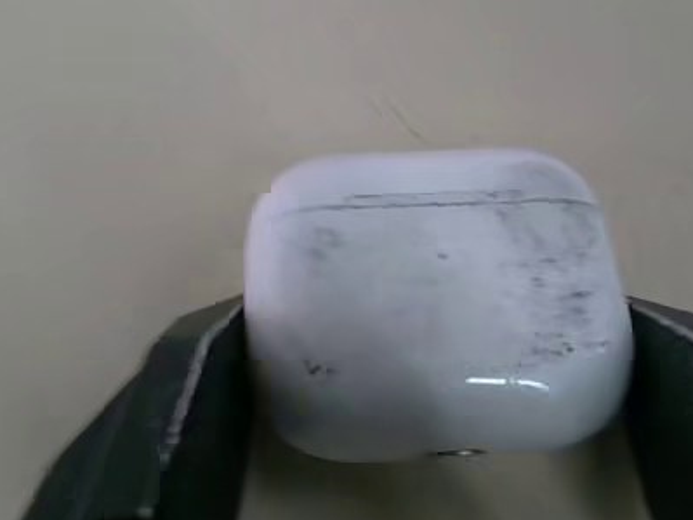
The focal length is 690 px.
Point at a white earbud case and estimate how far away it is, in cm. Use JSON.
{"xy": [438, 305], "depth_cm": 8.2}
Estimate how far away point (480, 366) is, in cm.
8.0
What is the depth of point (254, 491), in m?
0.091
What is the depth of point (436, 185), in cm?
9.1
